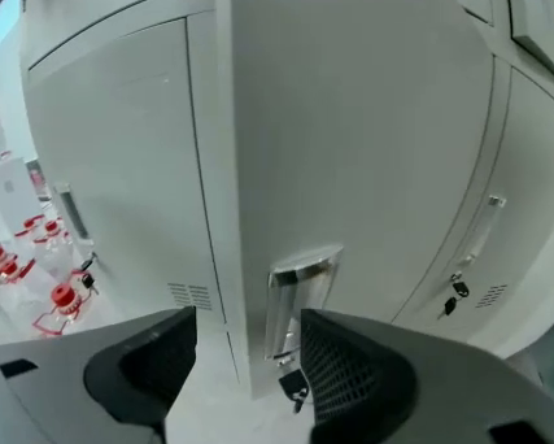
**Which has the larger depth value, the spot at pixel (97, 307) or the spot at pixel (404, 104)?**
The spot at pixel (97, 307)

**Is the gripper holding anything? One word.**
No

**Please determine how far apart the spot at pixel (97, 307) and the locker door located at (344, 136) are. Round it. Write numbers in words.**
Sixty-four centimetres

**How far back from the lens is the locker door located at (344, 136)? Round it. Write numbers in words.**
Sixteen centimetres

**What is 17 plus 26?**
It's 43

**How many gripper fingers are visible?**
Two fingers

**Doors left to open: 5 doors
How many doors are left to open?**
5 doors

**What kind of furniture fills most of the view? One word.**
Cabinets

